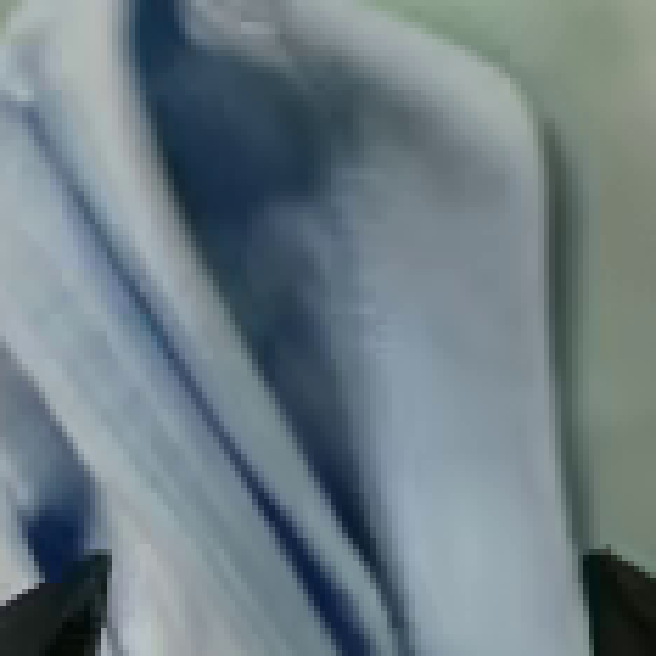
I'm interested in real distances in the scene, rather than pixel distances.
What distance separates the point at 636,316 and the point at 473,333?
0.076ft

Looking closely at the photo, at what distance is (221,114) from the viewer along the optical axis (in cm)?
18.2

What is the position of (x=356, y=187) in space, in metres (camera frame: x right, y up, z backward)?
(0.004, 0.019, -0.176)

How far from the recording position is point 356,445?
0.19 metres

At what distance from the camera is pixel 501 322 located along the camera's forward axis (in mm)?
171

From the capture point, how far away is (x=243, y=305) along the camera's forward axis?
0.637ft

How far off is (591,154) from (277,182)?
0.05 metres

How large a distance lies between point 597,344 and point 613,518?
0.085ft

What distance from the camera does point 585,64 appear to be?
6.00 inches

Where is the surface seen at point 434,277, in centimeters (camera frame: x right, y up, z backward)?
(1.5, 0.7, -17.5)

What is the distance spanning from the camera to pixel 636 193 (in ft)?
0.51

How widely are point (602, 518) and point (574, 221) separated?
43 mm

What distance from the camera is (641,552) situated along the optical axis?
17.5 cm

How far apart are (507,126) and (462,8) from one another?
0.63 inches

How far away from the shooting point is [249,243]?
19.0 centimetres

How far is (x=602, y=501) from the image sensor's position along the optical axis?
176 millimetres

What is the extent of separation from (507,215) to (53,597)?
79mm

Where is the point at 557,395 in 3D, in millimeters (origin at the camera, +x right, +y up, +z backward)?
(31, -9, -173)
